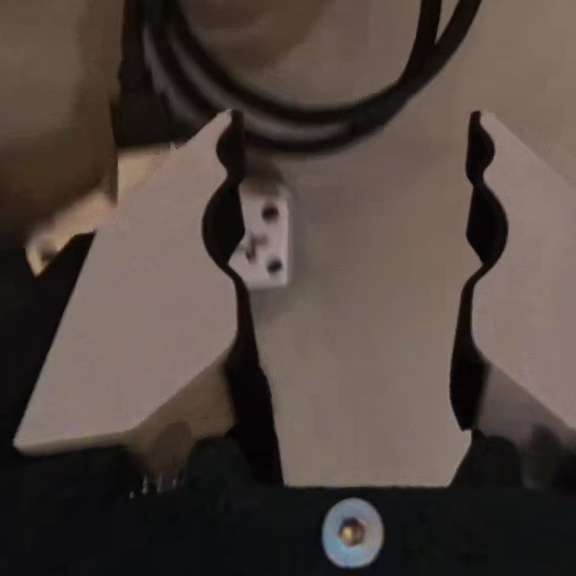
Prompt: Judging by depth only, is pixel (14, 20) nearer to the viewer than pixel (19, 402)?
Response: No

Prompt: Is pixel (257, 82) less than 370 millimetres from the camera?
Response: Yes

Prompt: what is distance of pixel (72, 199) to the camera
Response: I'd say 228 millimetres.

